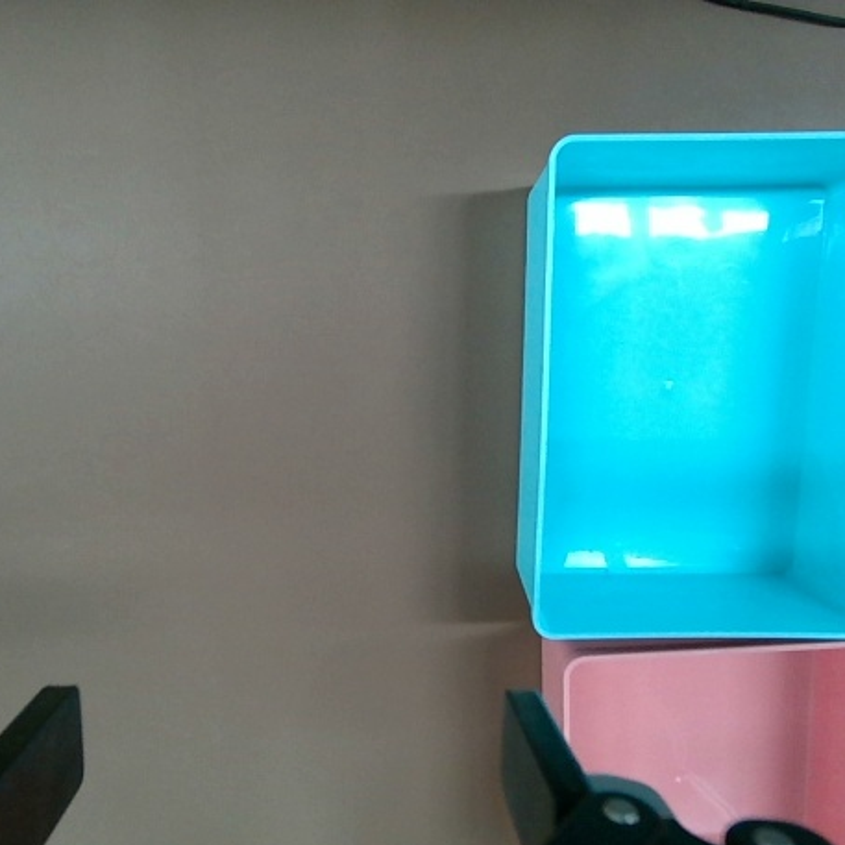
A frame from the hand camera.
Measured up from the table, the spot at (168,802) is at 0.0 centimetres.
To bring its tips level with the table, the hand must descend 39.2 centimetres.
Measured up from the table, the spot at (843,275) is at 1.8 centimetres.
